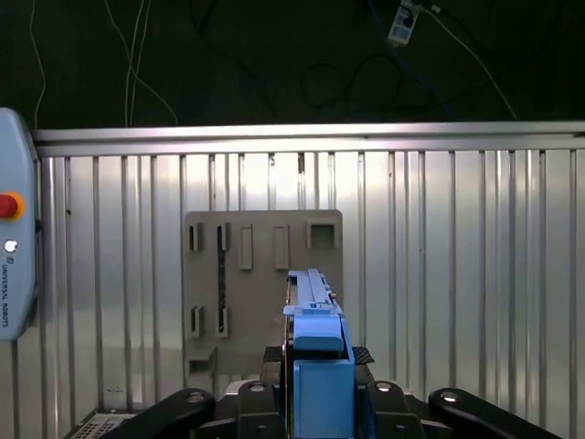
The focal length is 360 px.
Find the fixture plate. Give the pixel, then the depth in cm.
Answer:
[261,283], 47.7 cm

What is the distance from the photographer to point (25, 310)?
0.458 metres

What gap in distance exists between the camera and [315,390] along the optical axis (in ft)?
0.409

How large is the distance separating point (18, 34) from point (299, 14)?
1.066m

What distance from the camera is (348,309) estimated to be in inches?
18.98

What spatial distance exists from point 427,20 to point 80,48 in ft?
4.222

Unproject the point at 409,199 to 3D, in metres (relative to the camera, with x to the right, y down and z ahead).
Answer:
(0.157, -0.033, 0.481)

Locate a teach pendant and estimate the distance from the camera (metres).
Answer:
[13,265], 0.452 metres

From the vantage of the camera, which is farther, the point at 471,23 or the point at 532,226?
the point at 471,23

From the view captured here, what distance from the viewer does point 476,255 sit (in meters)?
0.479

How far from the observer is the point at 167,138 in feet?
1.604

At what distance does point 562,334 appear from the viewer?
0.476m

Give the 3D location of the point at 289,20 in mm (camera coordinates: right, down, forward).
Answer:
(-6, -746, 1314)

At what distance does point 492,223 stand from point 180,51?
49.76 inches

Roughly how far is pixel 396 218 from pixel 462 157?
0.118 m

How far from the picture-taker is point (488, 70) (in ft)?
4.242

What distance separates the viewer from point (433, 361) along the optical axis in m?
0.481

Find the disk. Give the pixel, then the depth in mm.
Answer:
(315,316), 138 mm
